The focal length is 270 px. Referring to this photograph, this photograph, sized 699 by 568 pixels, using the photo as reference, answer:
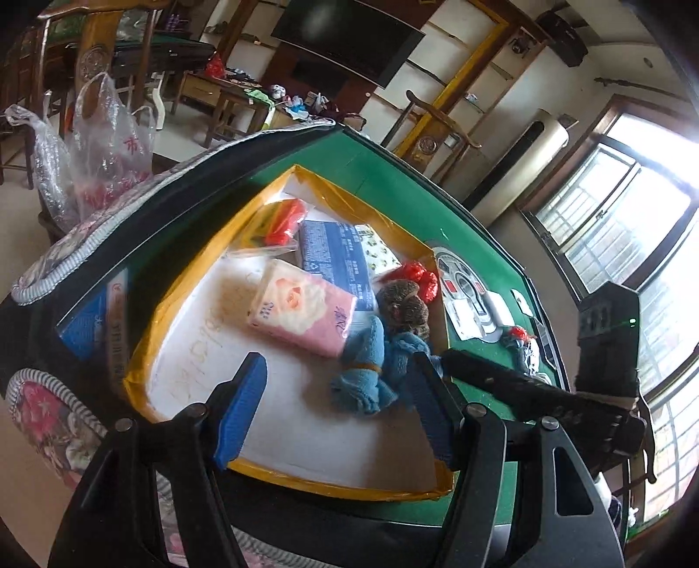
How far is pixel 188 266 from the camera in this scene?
0.15 m

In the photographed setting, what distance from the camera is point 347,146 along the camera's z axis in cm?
61.3

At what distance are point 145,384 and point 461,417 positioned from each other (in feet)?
0.45

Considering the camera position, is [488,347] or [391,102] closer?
[488,347]

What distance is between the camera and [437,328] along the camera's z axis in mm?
271

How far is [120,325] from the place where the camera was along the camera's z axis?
14.3 centimetres

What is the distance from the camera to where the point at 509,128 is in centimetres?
163.3

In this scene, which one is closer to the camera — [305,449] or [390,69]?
[305,449]

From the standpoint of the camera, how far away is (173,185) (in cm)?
23.3

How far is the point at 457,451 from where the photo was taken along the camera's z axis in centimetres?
6.3

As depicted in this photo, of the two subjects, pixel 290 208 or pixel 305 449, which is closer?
pixel 305 449

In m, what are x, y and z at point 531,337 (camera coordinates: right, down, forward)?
(0.389, 0.098, 0.434)

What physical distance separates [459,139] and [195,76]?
2425mm

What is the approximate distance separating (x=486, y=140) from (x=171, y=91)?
9.259ft

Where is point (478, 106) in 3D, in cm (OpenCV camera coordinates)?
(119.7, -154.4, 166.8)

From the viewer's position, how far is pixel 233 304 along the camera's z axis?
0.642 feet

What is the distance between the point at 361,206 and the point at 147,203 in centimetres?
25.5

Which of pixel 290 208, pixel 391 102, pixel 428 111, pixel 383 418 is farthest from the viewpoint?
pixel 391 102

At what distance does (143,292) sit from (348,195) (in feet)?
0.86

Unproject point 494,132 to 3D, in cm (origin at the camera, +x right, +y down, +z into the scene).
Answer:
(133.9, -133.0, 171.6)

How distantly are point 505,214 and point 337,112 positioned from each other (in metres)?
1.74

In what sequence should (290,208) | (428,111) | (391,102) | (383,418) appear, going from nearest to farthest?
(383,418) → (290,208) → (428,111) → (391,102)

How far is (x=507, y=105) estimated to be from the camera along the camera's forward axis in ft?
4.99
